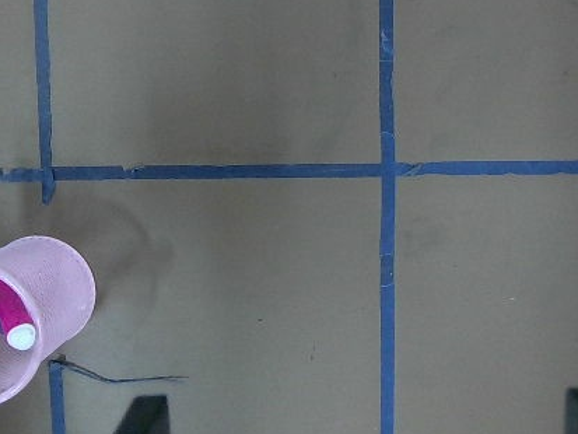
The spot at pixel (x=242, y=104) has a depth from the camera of 46 cm.
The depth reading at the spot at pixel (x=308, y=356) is 49 cm.
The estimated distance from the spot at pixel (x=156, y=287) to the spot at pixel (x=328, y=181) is 15 cm.
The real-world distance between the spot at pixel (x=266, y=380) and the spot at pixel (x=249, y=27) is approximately 26 cm.
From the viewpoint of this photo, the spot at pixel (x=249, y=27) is 45 cm away.
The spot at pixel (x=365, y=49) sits 45 cm from the camera.
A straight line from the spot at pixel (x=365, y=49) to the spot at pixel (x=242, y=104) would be 10 cm long.
